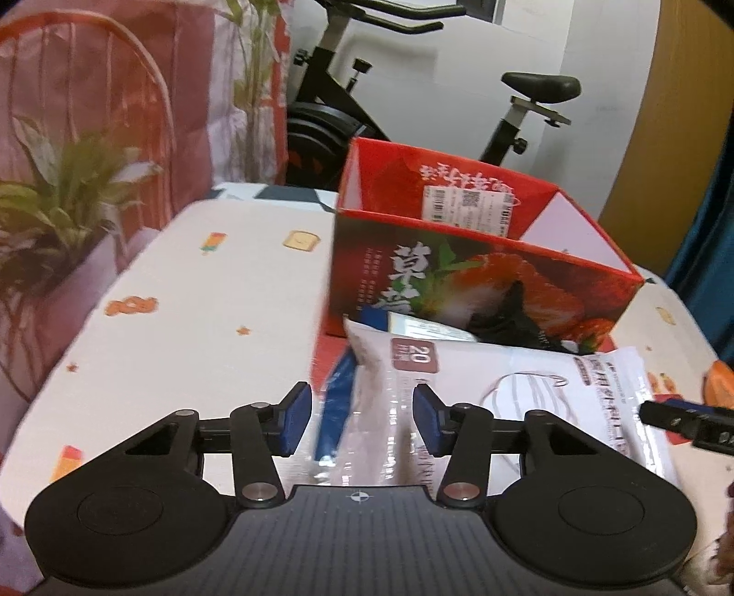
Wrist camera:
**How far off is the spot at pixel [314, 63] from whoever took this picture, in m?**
0.755 m

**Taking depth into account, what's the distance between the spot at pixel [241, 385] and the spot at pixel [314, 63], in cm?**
88.2 cm

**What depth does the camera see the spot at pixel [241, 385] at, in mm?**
259 mm

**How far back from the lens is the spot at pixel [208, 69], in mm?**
379 mm

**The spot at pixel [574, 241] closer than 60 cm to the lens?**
yes

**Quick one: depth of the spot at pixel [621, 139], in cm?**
60.3 cm

